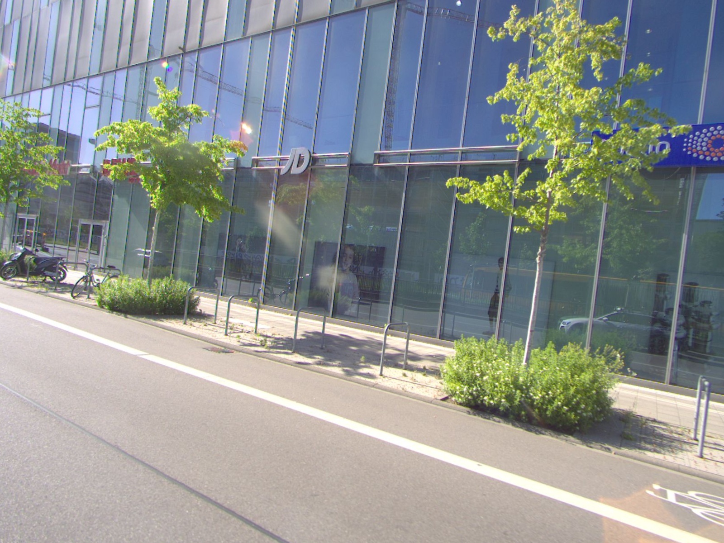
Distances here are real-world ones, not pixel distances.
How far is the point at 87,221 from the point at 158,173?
11571mm

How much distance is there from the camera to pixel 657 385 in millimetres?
8611

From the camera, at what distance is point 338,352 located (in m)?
9.25

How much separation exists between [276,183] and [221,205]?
110 inches

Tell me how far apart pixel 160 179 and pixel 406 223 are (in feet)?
21.4

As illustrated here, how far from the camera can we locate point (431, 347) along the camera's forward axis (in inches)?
436

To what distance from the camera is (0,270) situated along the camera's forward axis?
16626mm

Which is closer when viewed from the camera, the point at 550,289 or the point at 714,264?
the point at 714,264

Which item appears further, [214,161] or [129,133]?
[214,161]

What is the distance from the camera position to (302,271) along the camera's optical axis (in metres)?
14.3

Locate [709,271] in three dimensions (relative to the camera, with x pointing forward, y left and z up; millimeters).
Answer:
(8385, -6748, -2)

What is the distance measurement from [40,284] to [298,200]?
29.9 ft

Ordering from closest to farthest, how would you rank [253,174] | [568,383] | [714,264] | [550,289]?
[568,383]
[714,264]
[550,289]
[253,174]

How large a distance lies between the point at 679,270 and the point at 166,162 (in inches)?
467

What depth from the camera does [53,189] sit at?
755 inches

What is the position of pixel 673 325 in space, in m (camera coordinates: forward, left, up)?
(8.56, -6.17, -1.03)

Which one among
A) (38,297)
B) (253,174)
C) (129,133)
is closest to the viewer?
(129,133)

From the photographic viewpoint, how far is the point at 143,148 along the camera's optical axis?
1186cm

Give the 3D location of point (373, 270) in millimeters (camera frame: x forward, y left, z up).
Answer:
(75598, -1941, 188)

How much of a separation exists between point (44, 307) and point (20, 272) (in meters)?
6.54

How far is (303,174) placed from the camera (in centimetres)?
1435

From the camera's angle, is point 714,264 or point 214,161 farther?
point 214,161

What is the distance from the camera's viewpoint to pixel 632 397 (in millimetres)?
7854
